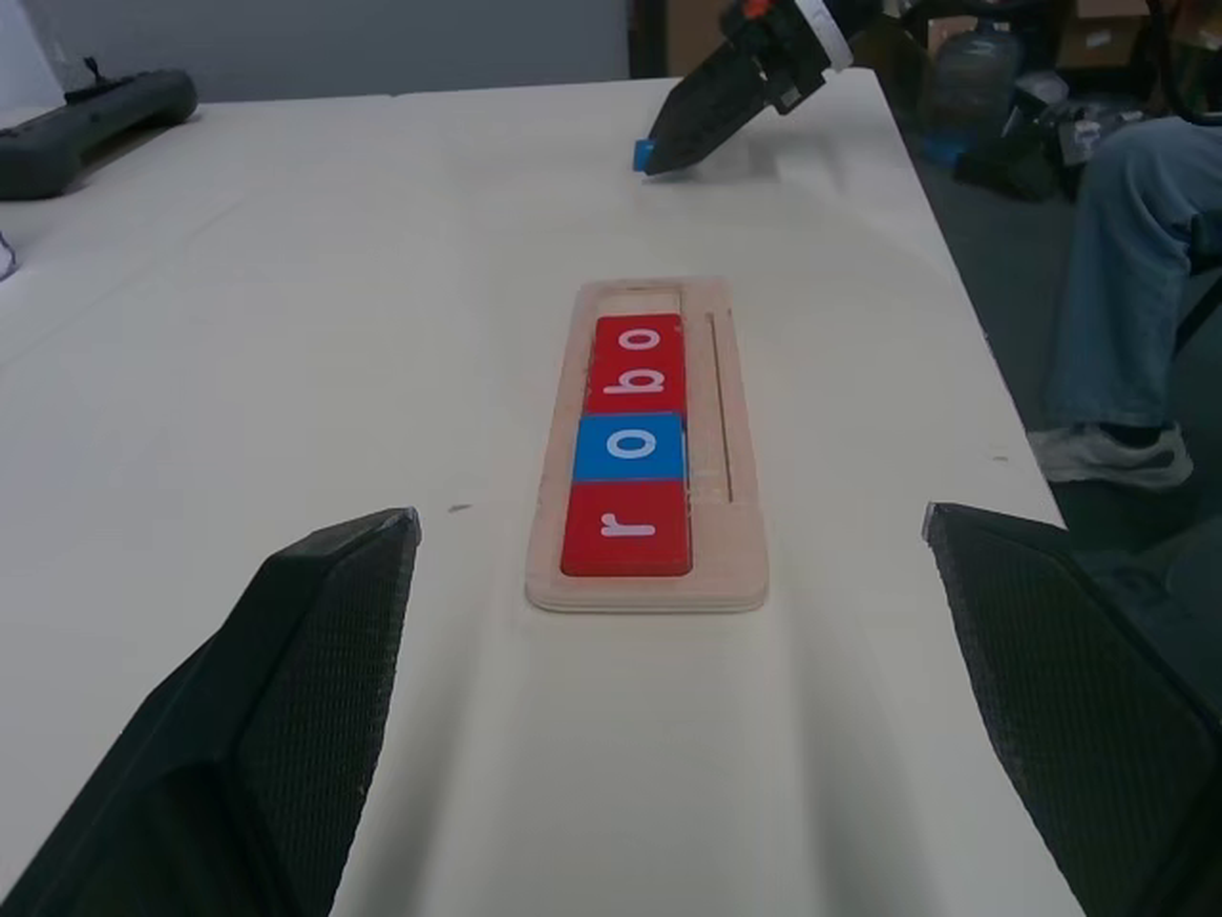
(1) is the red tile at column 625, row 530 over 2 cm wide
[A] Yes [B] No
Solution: A
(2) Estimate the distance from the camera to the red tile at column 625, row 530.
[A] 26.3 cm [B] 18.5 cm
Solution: B
